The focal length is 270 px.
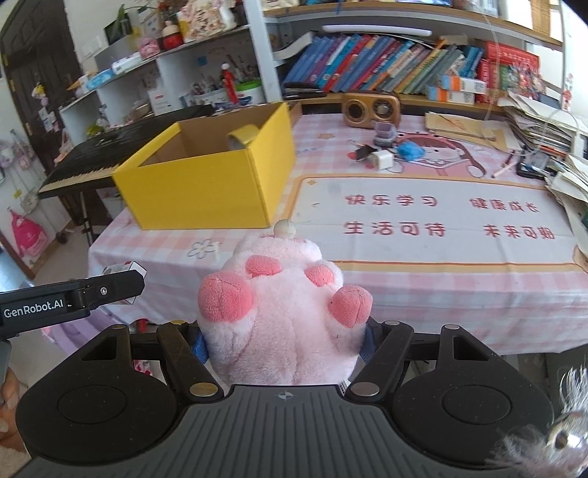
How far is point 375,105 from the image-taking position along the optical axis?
52.9 cm

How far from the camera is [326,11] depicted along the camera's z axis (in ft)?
1.858

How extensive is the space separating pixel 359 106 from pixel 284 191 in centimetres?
30.9

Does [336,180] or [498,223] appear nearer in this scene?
[498,223]

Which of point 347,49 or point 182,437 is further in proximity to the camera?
point 347,49

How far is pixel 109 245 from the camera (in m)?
0.418

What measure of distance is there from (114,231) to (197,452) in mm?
520

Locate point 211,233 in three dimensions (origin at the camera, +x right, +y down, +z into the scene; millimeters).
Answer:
(-103, -15, 385)

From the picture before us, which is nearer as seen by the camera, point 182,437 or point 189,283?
point 182,437

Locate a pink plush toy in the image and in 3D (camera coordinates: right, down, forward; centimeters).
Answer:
(283, 313), at (0.0, 2.7, 10.4)

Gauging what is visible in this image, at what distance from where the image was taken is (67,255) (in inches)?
70.63

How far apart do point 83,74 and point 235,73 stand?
104.6 cm

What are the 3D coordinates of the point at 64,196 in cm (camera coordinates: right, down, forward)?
(-200.8, -43.4, 190.1)

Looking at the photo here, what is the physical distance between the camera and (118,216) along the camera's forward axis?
1.612 ft

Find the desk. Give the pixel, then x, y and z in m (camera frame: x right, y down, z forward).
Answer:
(423, 294), at (0.147, 0.053, 0.260)

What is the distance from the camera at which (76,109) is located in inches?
40.96

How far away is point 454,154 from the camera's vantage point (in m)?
0.448

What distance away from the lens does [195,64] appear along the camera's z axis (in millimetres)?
923

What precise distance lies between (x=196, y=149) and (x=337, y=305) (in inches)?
20.65
